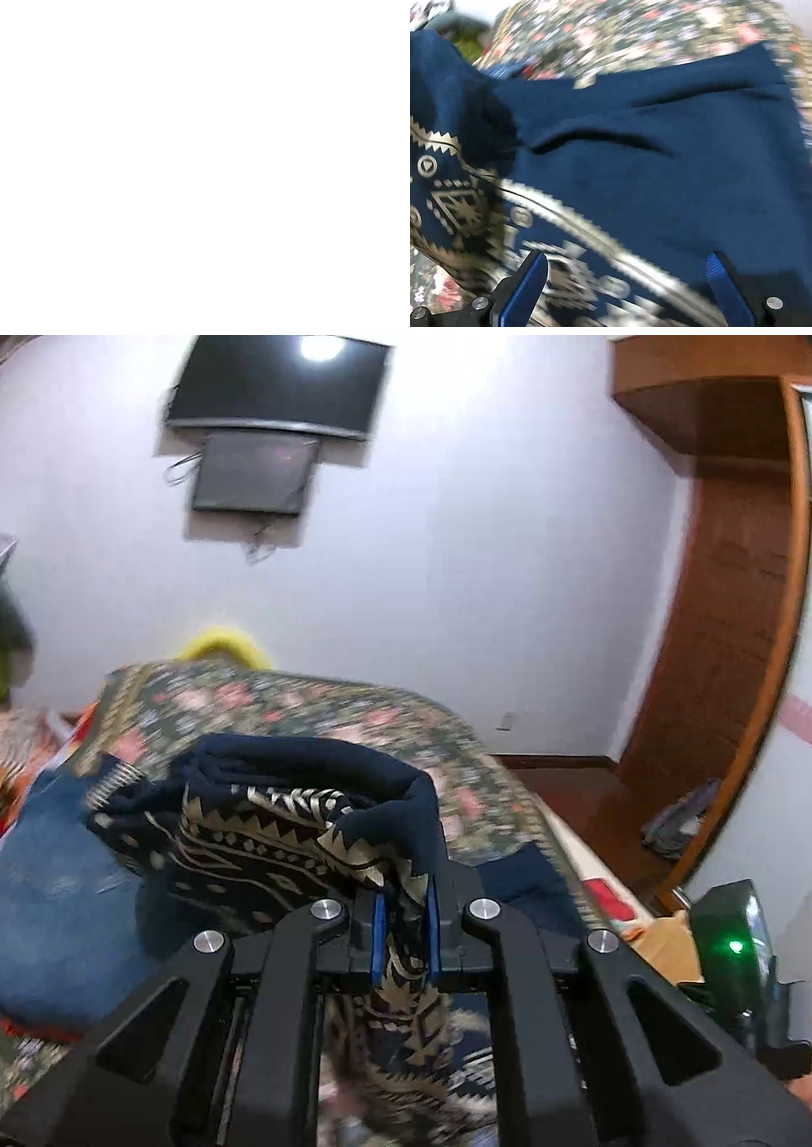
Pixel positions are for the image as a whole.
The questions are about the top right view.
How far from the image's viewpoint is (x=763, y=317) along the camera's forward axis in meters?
0.053

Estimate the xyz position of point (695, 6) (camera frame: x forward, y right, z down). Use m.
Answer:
(0.303, 0.129, -0.260)

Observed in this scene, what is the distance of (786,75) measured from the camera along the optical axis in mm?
253

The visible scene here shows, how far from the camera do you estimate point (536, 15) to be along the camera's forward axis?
0.443 m

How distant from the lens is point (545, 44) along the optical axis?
41.8 cm

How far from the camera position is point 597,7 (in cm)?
43.4

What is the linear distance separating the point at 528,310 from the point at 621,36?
0.395m

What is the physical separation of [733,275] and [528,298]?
0.083m

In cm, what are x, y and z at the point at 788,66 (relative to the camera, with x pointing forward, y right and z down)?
(25.5, 25.6, -15.6)

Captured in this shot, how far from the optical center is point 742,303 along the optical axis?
61 mm

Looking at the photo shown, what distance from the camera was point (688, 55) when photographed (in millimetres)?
295

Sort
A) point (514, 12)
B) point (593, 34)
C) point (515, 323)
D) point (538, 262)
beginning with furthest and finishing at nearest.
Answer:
point (514, 12) > point (593, 34) > point (538, 262) > point (515, 323)

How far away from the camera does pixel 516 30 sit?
43.8cm

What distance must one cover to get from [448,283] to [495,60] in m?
0.425

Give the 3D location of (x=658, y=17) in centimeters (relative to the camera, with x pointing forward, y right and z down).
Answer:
(33.1, 7.2, -24.4)

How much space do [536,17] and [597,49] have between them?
0.202 metres

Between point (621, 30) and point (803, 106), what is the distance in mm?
309

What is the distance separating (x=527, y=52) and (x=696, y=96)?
38.6 centimetres

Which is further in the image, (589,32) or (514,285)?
(589,32)

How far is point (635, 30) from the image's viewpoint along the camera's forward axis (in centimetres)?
34.5

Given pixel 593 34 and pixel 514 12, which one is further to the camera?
pixel 514 12

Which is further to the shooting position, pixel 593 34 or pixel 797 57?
pixel 593 34

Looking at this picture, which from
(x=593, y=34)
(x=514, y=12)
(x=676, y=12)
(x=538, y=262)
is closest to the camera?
(x=538, y=262)
